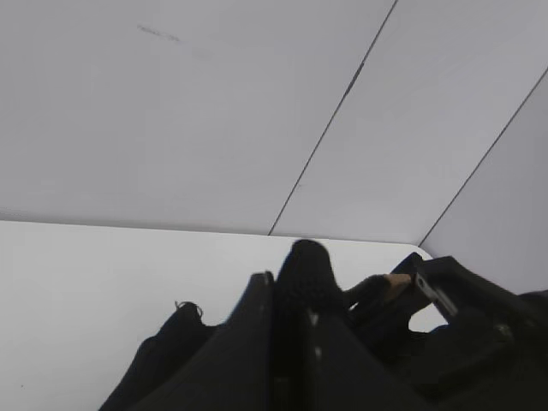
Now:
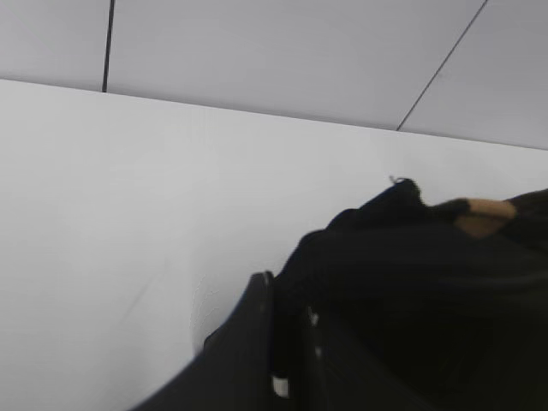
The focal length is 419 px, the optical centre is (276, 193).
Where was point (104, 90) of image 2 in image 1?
out of view
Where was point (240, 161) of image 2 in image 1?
[97, 280]
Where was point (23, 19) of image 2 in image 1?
out of view
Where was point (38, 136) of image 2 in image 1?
out of view
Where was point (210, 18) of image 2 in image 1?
[63, 142]
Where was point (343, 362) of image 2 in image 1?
on the gripper
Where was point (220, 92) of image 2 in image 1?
[78, 209]
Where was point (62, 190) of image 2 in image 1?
out of view
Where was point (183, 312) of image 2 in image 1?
out of view
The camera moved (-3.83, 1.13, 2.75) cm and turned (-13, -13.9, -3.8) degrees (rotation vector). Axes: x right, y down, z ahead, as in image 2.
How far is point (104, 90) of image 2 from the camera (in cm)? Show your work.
Same point in image 1: out of view, so can't triangulate
Depth ≈ 49.4 cm
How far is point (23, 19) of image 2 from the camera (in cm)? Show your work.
Same point in image 1: out of view, so can't triangulate
Depth ≈ 41.9 cm
